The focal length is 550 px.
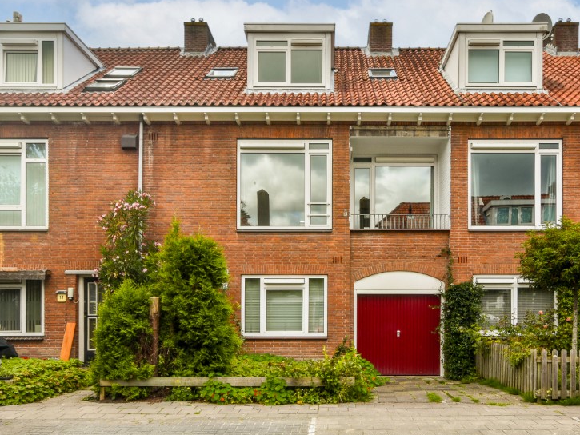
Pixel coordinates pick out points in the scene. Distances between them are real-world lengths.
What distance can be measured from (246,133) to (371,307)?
5.20 metres

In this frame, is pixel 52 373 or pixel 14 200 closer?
pixel 52 373

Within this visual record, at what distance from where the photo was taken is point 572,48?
17196mm

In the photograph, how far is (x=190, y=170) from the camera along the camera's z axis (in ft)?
44.4

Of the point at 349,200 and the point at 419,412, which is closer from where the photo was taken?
the point at 419,412

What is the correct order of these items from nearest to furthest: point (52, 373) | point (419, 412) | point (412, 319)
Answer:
point (419, 412) → point (52, 373) → point (412, 319)

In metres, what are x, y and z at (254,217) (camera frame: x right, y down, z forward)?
(-0.82, 0.00, 13.44)

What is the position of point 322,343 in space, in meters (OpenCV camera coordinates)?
(0.77, 2.99, 12.93)

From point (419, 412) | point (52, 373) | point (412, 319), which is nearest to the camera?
point (419, 412)

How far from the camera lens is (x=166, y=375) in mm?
10320

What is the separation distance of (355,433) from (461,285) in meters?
5.85

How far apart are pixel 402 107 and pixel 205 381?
7431 mm

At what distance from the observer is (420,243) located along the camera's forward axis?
13.1 metres

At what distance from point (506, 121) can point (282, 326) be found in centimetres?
731

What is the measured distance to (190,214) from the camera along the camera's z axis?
44.2 ft

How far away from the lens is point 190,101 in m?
13.5

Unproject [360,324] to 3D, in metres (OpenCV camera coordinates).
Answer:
(1.73, 2.62, 13.29)

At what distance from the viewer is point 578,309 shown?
438 inches

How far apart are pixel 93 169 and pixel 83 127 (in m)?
1.05

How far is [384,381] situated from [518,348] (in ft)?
10.2

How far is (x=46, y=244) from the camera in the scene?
44.9ft

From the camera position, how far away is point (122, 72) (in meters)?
16.5
